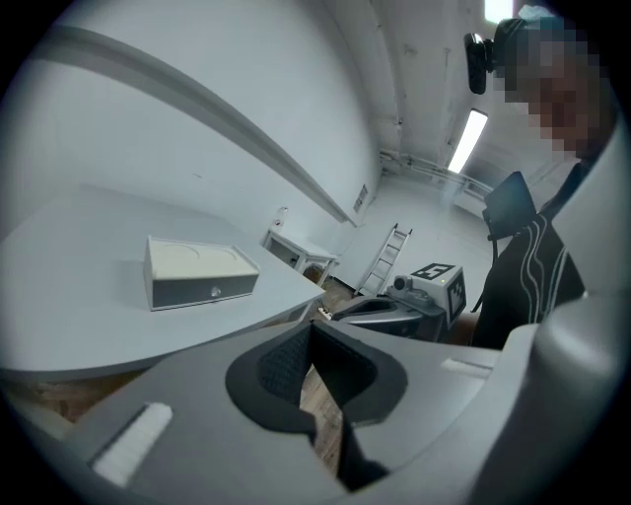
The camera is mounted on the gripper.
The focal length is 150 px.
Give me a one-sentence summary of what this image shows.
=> A fisheye view from a gripper in a white room shows a small box with a knob on a white table, a ladder in the background, and a person with a blurred face on the right.
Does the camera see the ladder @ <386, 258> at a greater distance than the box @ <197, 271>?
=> yes
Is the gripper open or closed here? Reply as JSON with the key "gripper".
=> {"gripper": "open"}
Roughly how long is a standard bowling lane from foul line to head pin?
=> It's about 60 feet, or roughly 18 meters.
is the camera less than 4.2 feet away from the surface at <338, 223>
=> no
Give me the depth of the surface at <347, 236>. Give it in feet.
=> 11.1 feet
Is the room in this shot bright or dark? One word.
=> Bright
